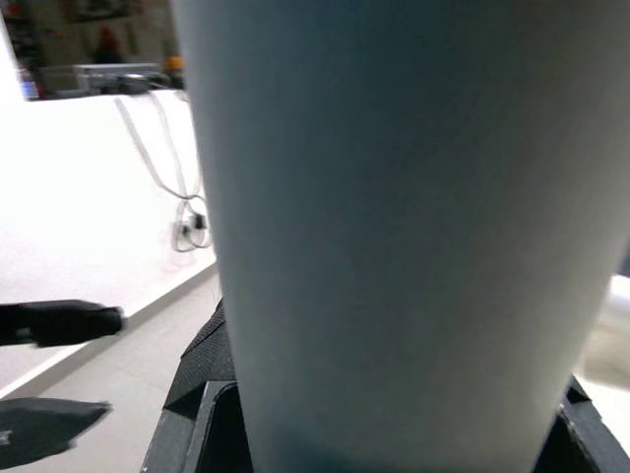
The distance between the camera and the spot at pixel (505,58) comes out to 3.9 centimetres.
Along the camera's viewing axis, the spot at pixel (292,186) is 4.6 centimetres out.
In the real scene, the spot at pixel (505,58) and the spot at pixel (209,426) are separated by 6.3 centimetres, point to point.
